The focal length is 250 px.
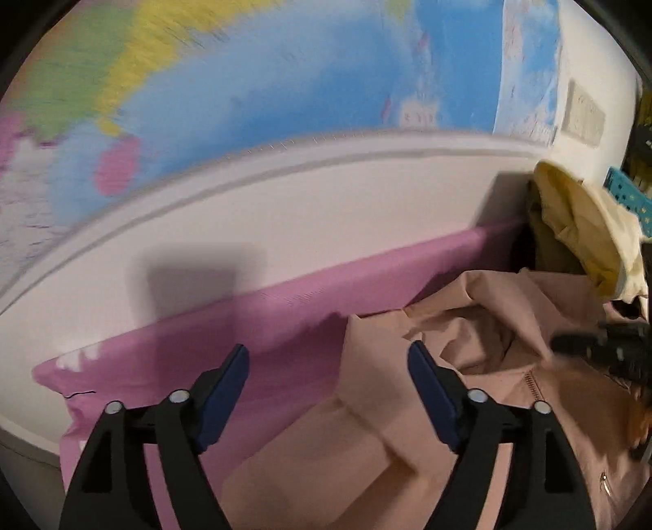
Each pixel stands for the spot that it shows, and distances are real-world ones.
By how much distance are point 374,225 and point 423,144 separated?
2.98 inches

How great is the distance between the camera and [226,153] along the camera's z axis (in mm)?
112

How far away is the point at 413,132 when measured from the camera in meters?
0.146

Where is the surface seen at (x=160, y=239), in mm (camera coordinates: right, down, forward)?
(-102, -24, 128)

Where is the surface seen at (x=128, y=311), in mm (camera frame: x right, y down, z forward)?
(-153, 25, 148)

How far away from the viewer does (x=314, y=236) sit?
0.589 ft

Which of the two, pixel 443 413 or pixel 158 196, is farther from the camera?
pixel 158 196

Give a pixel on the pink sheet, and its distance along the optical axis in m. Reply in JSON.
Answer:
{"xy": [204, 351], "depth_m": 0.181}

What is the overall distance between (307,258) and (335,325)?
0.070 meters

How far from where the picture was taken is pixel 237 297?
0.184 meters

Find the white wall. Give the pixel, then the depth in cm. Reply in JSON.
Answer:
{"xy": [326, 212], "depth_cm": 16.9}

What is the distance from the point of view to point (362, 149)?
0.469 feet

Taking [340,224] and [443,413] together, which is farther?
[340,224]

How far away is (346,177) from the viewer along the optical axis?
6.12 inches

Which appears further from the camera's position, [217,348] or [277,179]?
[217,348]

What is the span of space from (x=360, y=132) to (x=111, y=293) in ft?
0.667

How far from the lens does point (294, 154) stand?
129 millimetres

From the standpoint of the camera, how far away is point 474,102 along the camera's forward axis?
13.8 centimetres
